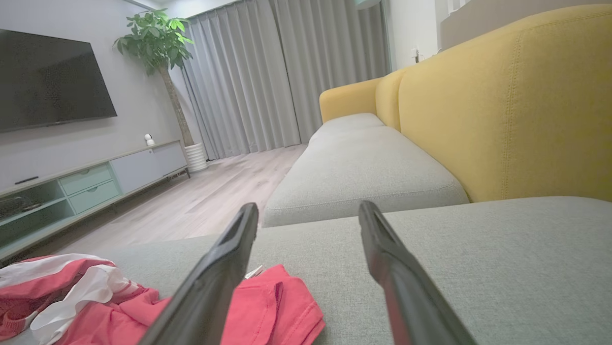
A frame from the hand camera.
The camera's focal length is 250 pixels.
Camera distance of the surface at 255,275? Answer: Its depth is about 1.1 ft.
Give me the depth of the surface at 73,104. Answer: It's 7.2 ft away.
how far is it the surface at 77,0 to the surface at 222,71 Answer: The distance is about 5.8 ft.
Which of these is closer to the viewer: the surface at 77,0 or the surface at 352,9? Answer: The surface at 77,0 is nearer the lens.
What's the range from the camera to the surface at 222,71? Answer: 12.7 ft, roughly.
